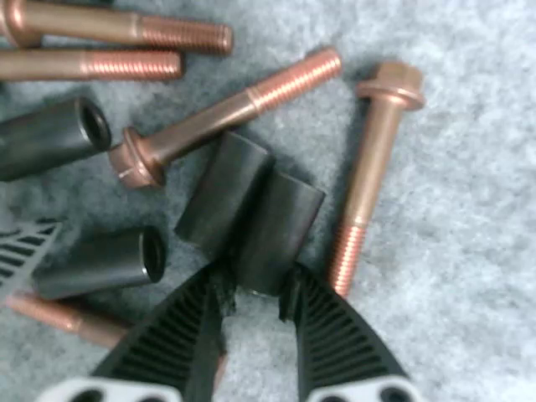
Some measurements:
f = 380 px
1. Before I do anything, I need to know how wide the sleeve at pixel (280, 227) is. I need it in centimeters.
1.8 centimeters
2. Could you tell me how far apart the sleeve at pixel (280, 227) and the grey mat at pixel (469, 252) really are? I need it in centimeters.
6.6 centimeters
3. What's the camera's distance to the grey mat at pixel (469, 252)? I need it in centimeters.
12.8 centimeters
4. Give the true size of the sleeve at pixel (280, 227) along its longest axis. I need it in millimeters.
38 millimeters
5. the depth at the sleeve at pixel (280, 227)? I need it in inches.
4.5 inches
